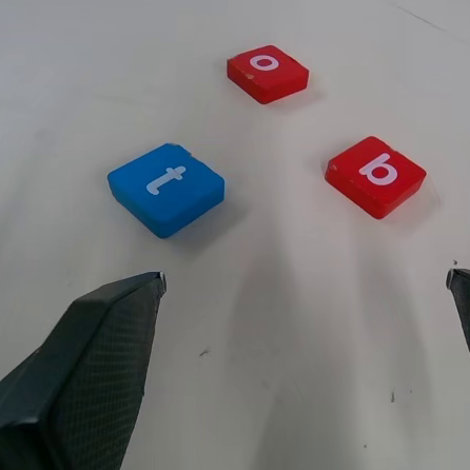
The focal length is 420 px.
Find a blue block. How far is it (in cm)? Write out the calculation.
Location: (167, 188)
Edges: (129, 211), (201, 163)
Apparent size = sqrt((201 - 129)^2 + (211 - 163)^2) = 87 px
Physical size: about 3.1 cm
Depth = focal length * physical size / apparent size = 420 * 3.1 / 87 = 15.0 cm
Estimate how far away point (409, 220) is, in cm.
16.6
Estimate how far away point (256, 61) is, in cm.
20.4
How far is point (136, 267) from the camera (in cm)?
13.5
